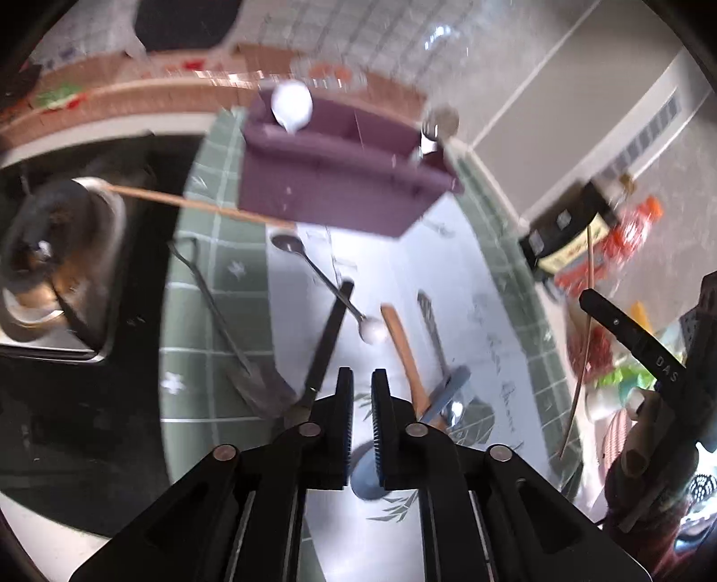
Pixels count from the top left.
- blue spoon position in the image: <365, 479>
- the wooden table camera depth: wooden table not visible
- extra depth of pixel <505, 165> over pixel <408, 152>: 140 mm
- viewer distance to pixel <318, 212>: 247 mm
